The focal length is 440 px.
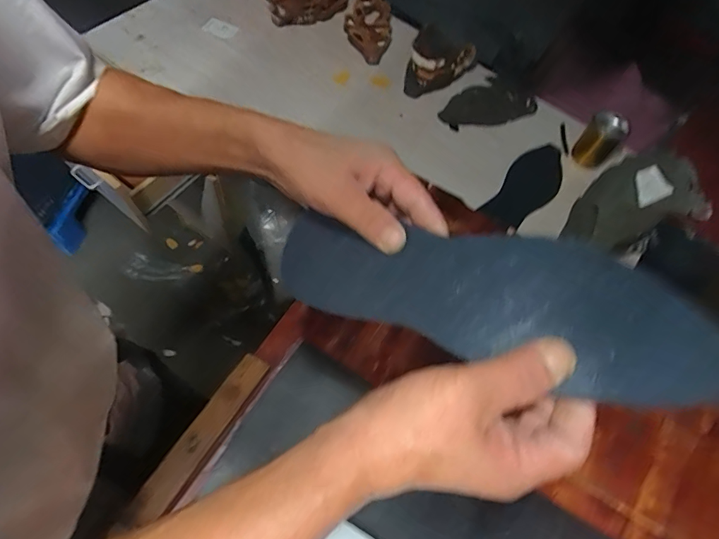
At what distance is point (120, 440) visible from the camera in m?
0.492

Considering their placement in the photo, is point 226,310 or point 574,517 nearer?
point 574,517

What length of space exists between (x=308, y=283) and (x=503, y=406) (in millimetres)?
172

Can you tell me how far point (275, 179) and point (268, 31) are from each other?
85.4 cm

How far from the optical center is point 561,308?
257mm

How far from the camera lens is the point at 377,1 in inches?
43.87

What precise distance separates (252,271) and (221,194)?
417 mm

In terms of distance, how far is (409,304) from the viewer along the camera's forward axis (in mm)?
307

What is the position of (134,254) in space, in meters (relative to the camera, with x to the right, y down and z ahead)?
(-0.760, -0.052, 1.502)

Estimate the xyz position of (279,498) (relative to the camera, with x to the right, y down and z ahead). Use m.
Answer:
(-0.041, 0.118, 0.228)

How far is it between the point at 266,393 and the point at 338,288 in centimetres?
23.5

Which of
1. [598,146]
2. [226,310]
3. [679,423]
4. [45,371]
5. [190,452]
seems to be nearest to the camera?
[45,371]

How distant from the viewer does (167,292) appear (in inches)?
58.41

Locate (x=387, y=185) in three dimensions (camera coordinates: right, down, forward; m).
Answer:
(0.021, -0.063, 0.332)

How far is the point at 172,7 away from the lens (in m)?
1.025

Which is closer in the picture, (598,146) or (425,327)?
(425,327)

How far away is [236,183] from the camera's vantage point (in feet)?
3.588

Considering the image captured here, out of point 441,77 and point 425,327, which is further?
point 441,77

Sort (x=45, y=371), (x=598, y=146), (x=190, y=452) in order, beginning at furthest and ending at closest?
(x=598, y=146) → (x=190, y=452) → (x=45, y=371)

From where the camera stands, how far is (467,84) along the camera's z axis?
38.46 inches

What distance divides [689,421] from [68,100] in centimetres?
71.0

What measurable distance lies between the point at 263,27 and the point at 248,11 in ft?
0.217

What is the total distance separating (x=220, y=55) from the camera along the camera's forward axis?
0.995 m
